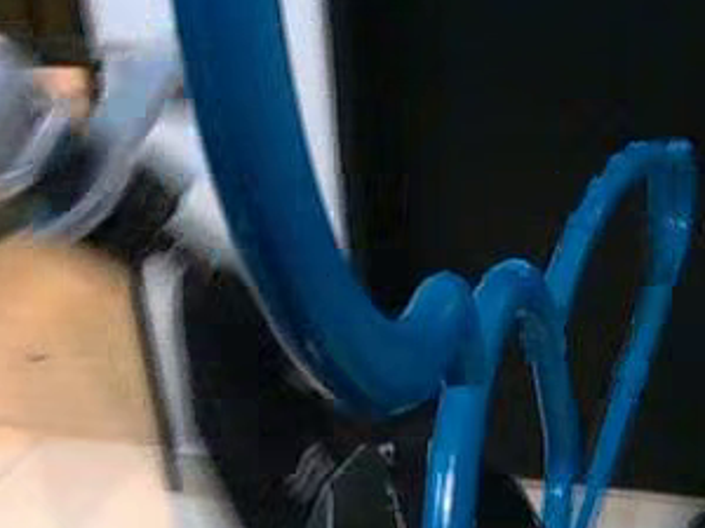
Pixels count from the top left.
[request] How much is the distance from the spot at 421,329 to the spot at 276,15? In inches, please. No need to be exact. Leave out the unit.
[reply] 1
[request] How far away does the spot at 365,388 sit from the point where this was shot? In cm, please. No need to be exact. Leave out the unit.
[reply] 7
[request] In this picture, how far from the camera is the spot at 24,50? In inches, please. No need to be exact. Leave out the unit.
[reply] 16
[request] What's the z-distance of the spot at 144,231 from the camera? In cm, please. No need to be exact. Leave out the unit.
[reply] 45
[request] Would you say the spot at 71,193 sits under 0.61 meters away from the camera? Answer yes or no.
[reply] Yes
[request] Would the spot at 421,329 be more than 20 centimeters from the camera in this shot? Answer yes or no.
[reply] No
